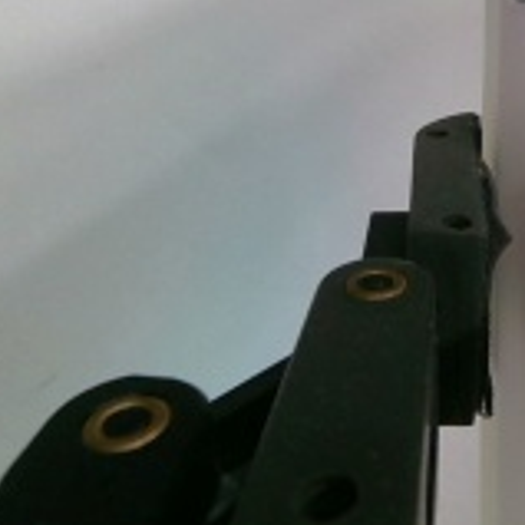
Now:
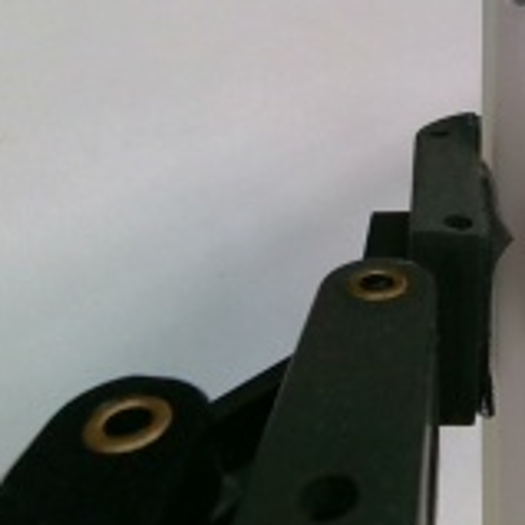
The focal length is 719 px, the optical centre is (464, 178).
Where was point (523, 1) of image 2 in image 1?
moved
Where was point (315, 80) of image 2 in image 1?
out of view
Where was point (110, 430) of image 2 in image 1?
on the gripper
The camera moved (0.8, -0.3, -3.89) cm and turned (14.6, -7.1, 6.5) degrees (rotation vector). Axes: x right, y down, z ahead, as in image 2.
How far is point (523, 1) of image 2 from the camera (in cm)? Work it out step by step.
Same point in image 1: it moved, so can't triangulate
Estimated depth ~ 9.9 cm
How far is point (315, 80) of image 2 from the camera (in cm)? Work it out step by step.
Same point in image 1: out of view, so can't triangulate
Estimated depth ~ 35.8 cm
